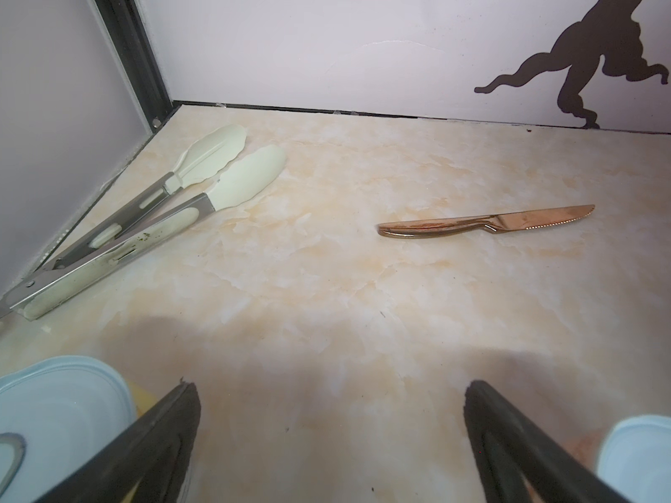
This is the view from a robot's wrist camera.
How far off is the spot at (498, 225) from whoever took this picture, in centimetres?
25.3

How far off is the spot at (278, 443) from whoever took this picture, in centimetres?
15.3

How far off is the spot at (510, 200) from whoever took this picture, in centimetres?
28.4

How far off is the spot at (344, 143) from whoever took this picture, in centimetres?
33.4

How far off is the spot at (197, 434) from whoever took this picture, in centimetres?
15.3

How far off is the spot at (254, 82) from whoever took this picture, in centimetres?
39.2

